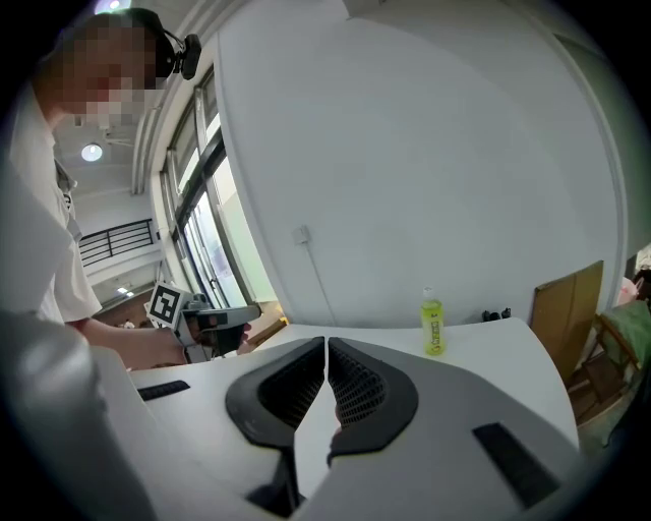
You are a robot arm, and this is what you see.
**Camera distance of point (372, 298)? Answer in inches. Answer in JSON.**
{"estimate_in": 26.9}

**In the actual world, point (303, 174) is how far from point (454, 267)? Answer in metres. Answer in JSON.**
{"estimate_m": 0.762}

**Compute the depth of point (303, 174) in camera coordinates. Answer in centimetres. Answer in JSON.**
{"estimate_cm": 66.6}

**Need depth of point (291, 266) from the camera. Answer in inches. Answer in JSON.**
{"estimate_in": 32.7}

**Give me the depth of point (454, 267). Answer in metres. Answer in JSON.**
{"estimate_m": 0.501}

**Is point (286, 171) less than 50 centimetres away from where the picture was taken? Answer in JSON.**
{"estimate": false}

